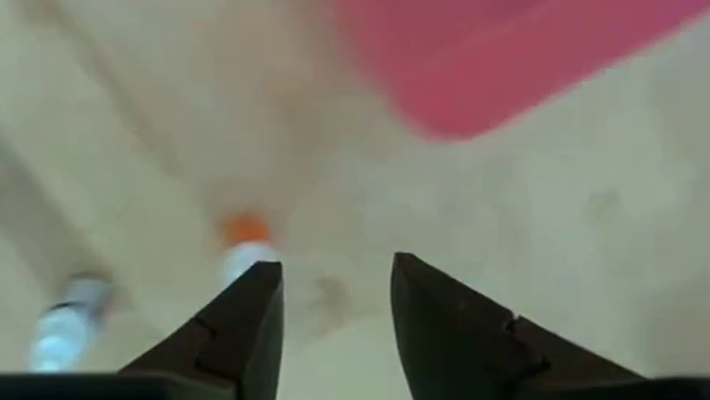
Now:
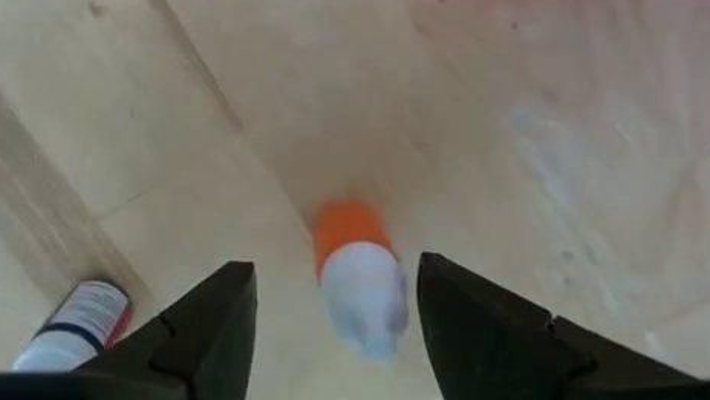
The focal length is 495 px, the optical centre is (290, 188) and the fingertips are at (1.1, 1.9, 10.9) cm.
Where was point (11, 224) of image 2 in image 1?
[24, 242]
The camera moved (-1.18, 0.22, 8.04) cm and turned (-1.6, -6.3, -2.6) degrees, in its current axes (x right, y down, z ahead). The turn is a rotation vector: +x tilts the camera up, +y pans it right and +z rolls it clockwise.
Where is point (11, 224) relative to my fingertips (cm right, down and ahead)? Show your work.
Match in image 1: (24, 242)
Lens distortion: small
Corrected for the turn = (24, 242) rotated by (1.6, 6.3, 2.6) degrees = (89, 215)
Shift in x = 89 - 11 = 78 px
Pixels from centre = 89 - 290 = -201 px
Depth = (focal length * move right - pixels from centre * move ahead) / shift = (495 * (-1.18) - (-201) * 8.04) / 78 = (-584.1 - (-1616.04)) / 78 = 1031.94 / 78 = 13.2 cm
Right of the camera = (x - centre x) * depth / focal length = (11 - 290) * 13.2 / 495 = -7.4 cm
Down from the camera = (y - centre y) * depth / focal length = (224 - 188) * 13.2 / 495 = 1.0 cm
Offset = (right, down, depth) - fingertips = (-7.4, 1.0, 13.2) - (1.1, 1.9, 10.9) = (-8.5, -0.9, 2.3) cm
Between the fingers? no
